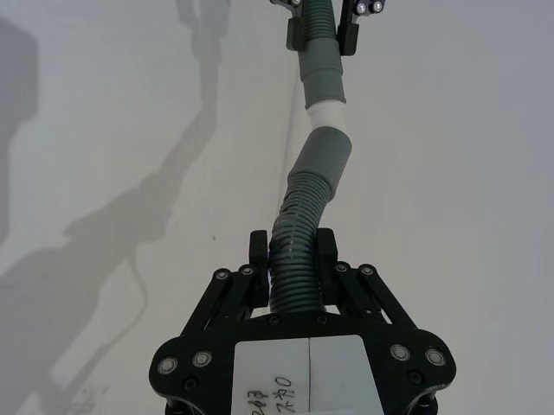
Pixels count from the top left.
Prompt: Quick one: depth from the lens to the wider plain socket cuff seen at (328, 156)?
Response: Approximately 17.5 cm

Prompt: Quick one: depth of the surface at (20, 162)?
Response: Approximately 17.0 cm

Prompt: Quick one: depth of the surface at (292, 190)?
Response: Approximately 17.0 cm

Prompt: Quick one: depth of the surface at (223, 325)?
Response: Approximately 11.5 cm

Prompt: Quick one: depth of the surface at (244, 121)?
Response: Approximately 30.6 cm

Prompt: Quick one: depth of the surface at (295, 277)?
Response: Approximately 15.0 cm

